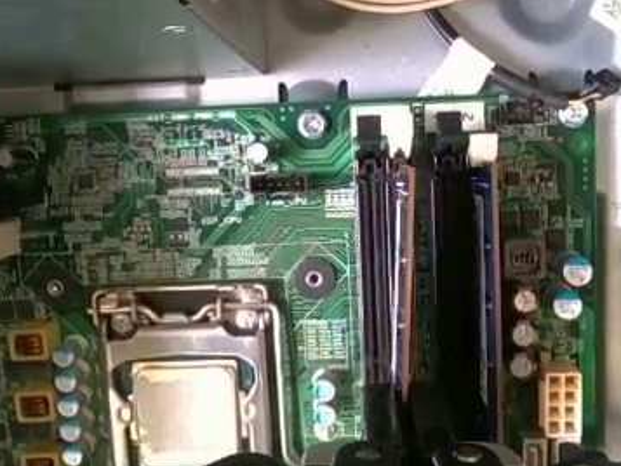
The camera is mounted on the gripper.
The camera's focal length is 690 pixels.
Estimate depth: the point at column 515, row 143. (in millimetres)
Approx. 189 millimetres.
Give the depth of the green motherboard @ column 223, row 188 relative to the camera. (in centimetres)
Approx. 19.5 centimetres.
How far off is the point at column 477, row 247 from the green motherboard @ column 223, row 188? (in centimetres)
Approx. 7.2 centimetres.
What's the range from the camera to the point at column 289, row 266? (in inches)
Approx. 7.7 inches.
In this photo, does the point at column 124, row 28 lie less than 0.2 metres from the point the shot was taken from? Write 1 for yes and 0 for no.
1
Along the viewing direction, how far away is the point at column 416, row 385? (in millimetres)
Approx. 154 millimetres.
